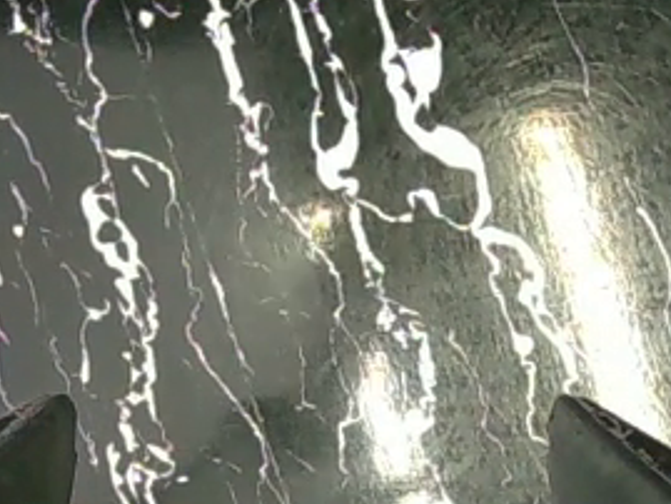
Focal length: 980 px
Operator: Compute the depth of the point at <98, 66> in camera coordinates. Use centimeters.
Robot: approx. 40.8 cm
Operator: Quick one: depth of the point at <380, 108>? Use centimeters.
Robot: approx. 34.0 cm
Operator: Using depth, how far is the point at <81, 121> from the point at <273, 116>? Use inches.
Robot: approx. 4.1 in
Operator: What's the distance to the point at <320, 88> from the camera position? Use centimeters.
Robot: approx. 35.1 cm
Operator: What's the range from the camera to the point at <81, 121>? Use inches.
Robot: approx. 16.6 in
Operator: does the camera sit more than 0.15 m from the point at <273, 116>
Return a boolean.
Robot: true
